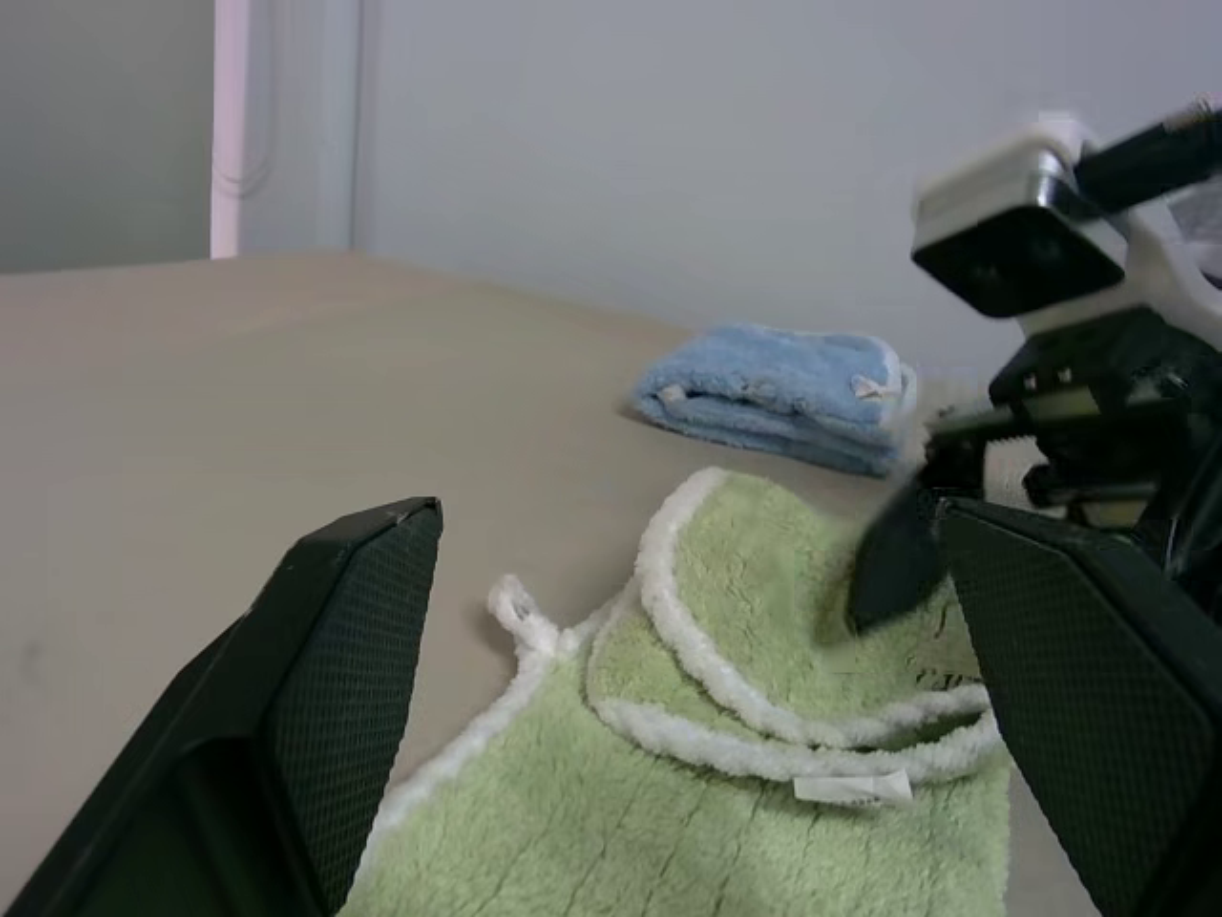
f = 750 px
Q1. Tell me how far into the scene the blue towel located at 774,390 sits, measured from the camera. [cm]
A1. 37.3 cm

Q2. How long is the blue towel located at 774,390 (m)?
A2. 0.126 m

